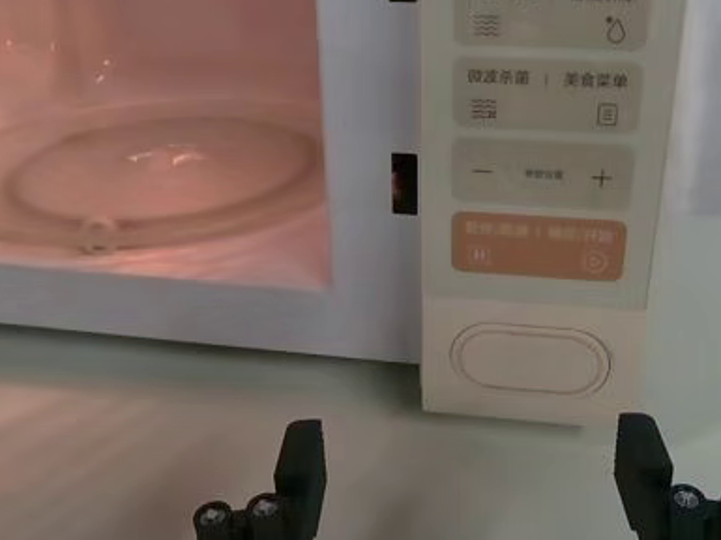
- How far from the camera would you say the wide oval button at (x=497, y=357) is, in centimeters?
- 27.1 centimeters.
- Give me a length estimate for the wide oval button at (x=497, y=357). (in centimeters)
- 5.7 centimeters.
